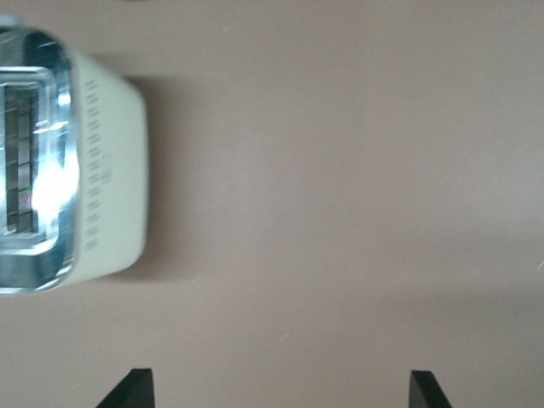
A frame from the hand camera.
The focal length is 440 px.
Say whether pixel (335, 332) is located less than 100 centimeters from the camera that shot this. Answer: yes
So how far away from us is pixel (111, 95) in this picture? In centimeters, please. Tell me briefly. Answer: Pixel (111, 95) is at a depth of 49.7 centimeters.
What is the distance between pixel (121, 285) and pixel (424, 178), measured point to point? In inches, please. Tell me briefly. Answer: The distance separating pixel (121, 285) and pixel (424, 178) is roughly 16.6 inches.
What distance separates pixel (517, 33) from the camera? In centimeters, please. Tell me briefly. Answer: Pixel (517, 33) sits 53.6 centimeters from the camera.
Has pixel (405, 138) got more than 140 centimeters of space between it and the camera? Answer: no
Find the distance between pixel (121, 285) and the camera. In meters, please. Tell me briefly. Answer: In camera coordinates, pixel (121, 285) has a depth of 0.590 meters.
